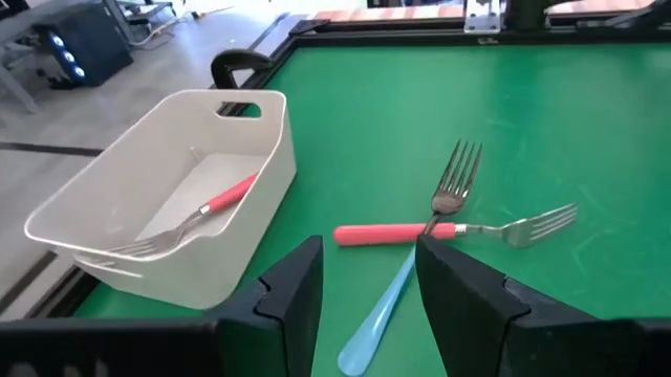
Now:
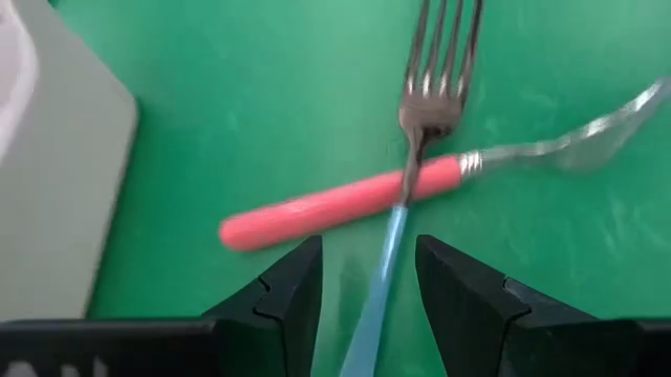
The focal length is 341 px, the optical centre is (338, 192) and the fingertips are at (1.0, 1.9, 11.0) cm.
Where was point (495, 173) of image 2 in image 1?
[472, 236]
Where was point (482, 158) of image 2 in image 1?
[466, 226]
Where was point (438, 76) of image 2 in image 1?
[455, 186]
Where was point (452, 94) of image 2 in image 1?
[460, 195]
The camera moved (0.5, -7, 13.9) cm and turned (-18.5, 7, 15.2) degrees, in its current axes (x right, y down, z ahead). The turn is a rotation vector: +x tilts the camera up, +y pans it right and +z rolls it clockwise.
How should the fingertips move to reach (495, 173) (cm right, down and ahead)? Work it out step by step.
Match in image 1: (472, 236)
Lens distortion: small
Without the rotation = (472, 236) rotated by (18.5, -7, -15.2) degrees = (421, 95)
Parallax in y = 95 - 173 = -78 px
Pixels from centre = 95 - 192 = -97 px
Depth = (focal length * move down - pixels from centre * move ahead) / parallax = (341 * (-7) - (-97) * 13.9) / (-78) = (-2387 - (-1348.3)) / (-78) = -1038.7 / (-78) = 13.3 cm
Right of the camera = (x - centre x) * depth / focal length = (495 - 338) * 13.3 / 341 = 6.1 cm
Down from the camera = (y - centre y) * depth / focal length = (173 - 192) * 13.3 / 341 = -0.7 cm
From the fingertips = (right, down, depth) - fingertips = (6.1, -0.7, 13.3) - (1.0, 1.9, 11.0) = (5.1, -2.6, 2.3) cm
Between the fingers? no
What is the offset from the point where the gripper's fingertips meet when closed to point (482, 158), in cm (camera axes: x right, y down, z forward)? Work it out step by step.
Match in image 1: (466, 226)
Lens distortion: small
Without the rotation = (466, 226) rotated by (18.5, -7, -15.2) degrees = (414, 87)
Parallax in y = 87 - 158 = -71 px
Pixels from centre = 87 - 192 = -105 px
Depth = (focal length * move down - pixels from centre * move ahead) / parallax = (341 * (-7) - (-105) * 13.9) / (-71) = (-2387 - (-1459.5)) / (-71) = -927.5 / (-71) = 13.1 cm
Right of the camera = (x - centre x) * depth / focal length = (482 - 338) * 13.1 / 341 = 5.5 cm
Down from the camera = (y - centre y) * depth / focal length = (158 - 192) * 13.1 / 341 = -1.3 cm
From the fingertips = (right, down, depth) - fingertips = (5.5, -1.3, 13.1) - (1.0, 1.9, 11.0) = (4.5, -3.2, 2.1) cm
Between the fingers? no
